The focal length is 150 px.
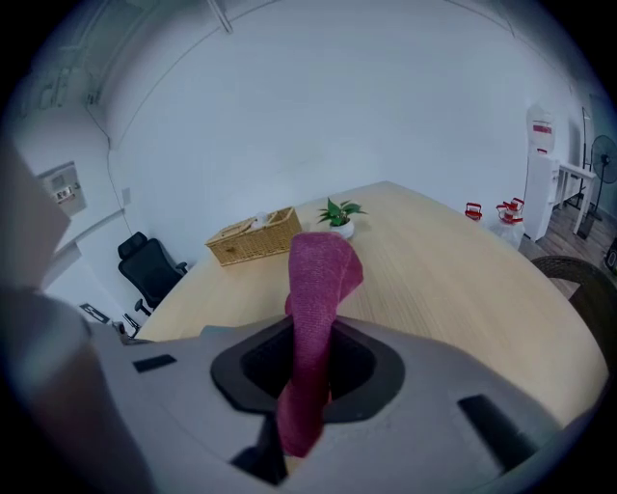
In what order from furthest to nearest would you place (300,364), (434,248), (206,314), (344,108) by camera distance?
(344,108) > (206,314) > (434,248) > (300,364)

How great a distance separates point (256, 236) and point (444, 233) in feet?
1.534

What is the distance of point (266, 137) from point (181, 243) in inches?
50.09

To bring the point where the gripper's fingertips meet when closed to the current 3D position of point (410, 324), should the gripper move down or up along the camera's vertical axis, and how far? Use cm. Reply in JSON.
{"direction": "down", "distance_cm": 5.2}

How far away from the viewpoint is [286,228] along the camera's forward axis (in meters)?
0.375

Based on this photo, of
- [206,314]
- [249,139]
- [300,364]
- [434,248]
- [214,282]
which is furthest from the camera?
[249,139]

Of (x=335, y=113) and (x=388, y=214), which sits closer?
(x=388, y=214)

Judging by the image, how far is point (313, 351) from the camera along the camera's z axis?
7.5 centimetres

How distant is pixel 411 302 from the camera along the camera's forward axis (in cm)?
17.1

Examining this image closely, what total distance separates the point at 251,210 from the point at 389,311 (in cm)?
98.2

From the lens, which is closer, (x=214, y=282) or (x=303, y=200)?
(x=214, y=282)

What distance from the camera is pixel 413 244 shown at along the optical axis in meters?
0.262

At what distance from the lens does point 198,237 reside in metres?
1.102

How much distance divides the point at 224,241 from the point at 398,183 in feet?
3.048

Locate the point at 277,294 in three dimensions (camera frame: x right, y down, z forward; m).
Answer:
(-0.066, 0.105, 0.273)

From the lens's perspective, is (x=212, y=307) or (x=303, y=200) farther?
(x=303, y=200)

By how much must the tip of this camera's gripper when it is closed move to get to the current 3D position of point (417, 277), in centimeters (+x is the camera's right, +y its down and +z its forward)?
(17.9, 0.5, 9.2)

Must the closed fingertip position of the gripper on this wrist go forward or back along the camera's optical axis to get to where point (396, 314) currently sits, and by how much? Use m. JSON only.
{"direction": "forward", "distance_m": 0.059}

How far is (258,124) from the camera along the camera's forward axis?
2.209 feet

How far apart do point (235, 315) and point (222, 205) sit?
93.7 centimetres

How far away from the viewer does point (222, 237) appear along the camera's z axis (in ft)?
1.319

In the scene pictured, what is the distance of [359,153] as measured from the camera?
709 millimetres

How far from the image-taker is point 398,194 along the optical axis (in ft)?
1.678

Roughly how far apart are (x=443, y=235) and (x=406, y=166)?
0.673m

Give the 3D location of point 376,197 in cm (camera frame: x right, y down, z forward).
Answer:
(27.3, -18.3, 55.7)

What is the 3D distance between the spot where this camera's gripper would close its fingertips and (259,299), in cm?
20.4

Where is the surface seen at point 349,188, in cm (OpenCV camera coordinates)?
(23.1, -31.3, 81.3)
